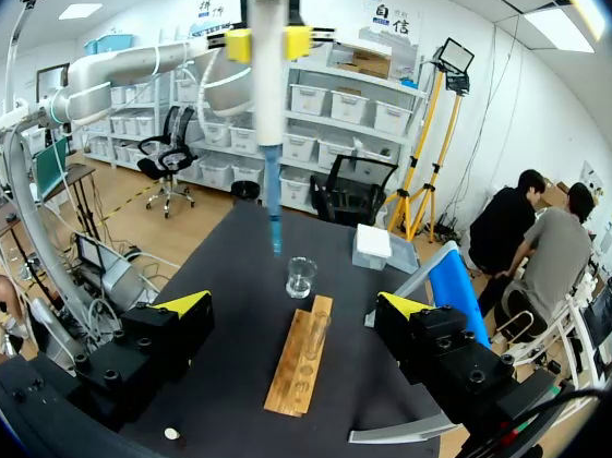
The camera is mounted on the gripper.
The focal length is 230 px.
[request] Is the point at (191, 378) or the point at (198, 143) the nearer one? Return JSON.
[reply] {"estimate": "point at (191, 378)"}
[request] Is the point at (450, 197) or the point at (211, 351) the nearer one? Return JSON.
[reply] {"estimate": "point at (211, 351)"}
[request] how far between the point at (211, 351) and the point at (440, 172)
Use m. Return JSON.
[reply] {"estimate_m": 2.54}
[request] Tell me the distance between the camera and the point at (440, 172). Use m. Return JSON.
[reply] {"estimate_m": 2.14}
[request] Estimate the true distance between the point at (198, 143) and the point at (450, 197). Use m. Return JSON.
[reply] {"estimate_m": 2.80}
